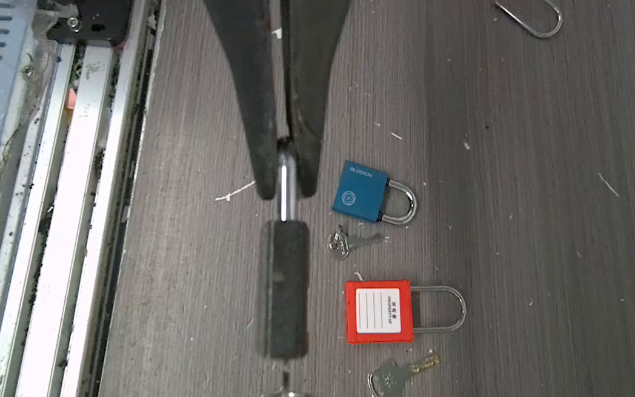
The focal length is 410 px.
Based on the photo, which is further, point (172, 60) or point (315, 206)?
point (172, 60)

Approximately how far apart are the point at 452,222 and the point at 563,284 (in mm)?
93

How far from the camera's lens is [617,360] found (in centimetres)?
29.7

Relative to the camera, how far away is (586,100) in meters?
0.339

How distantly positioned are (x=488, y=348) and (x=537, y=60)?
0.229 m

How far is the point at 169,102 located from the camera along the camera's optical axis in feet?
1.080

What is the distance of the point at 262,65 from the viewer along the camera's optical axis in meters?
0.090

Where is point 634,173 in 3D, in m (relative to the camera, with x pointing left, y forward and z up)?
(-0.258, 0.327, 0.019)

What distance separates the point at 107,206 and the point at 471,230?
10.88 inches

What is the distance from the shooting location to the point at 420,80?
338mm

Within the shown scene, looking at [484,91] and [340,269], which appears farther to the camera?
[484,91]

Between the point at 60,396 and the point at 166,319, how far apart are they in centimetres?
8.2

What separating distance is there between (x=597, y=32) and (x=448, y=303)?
265 millimetres

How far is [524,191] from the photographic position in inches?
12.64

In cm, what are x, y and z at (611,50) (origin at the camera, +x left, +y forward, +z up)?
(-25.8, 34.9, 12.2)

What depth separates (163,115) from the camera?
0.327 metres

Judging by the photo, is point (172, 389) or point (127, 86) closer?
point (172, 389)

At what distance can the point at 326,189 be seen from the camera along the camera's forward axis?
12.48 inches

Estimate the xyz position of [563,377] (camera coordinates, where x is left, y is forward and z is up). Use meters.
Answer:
(-0.177, 0.294, -0.121)

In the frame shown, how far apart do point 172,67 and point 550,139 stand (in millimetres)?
316

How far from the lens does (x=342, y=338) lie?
29.5 cm
